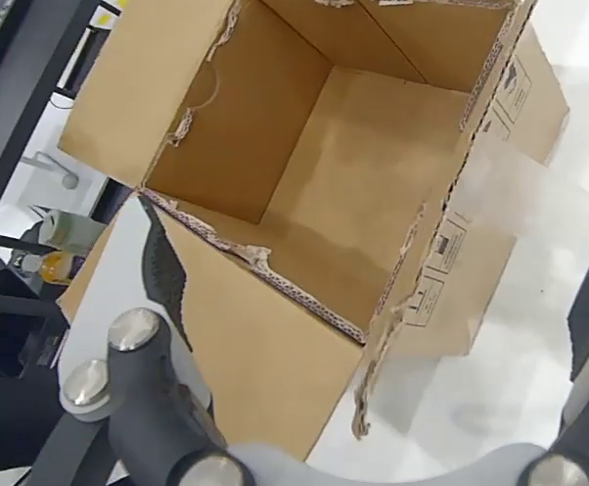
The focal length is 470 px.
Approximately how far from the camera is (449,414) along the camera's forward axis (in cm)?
40.5

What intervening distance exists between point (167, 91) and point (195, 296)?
0.22m

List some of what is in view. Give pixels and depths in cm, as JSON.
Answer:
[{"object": "box", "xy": [344, 101], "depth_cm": 53.8}]

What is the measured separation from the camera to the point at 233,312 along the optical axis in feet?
1.14

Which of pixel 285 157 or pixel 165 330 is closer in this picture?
pixel 165 330

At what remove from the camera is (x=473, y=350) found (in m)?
0.40

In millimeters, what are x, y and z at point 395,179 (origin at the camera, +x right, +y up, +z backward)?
(97, 57, -473)

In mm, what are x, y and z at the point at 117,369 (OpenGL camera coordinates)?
(-27, -19, -87)

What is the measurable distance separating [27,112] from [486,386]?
71.2cm

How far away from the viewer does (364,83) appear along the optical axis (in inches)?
20.64

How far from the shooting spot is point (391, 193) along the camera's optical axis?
47.3cm

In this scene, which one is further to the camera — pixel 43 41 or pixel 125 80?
pixel 43 41

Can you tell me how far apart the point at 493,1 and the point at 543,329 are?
0.838ft

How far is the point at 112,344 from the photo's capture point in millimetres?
92

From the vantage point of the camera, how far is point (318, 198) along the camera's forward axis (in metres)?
0.54

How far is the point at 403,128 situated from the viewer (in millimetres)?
478

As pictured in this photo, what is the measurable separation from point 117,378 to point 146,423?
0.01 metres

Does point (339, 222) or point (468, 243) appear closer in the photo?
point (468, 243)
